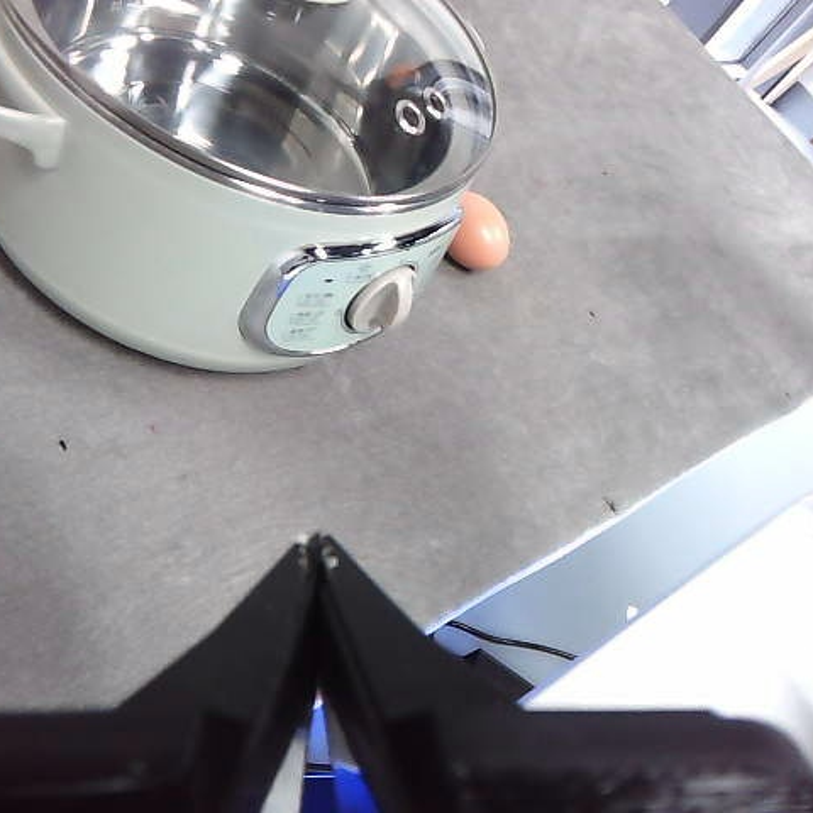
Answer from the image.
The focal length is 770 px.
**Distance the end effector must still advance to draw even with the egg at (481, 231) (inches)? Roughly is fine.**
16 in

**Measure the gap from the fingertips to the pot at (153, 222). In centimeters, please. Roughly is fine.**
21 cm

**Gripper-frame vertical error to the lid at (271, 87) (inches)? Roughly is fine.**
Up by 4 in

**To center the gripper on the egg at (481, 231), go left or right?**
Right

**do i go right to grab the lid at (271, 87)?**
No

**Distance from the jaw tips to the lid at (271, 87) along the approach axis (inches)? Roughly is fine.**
15 in

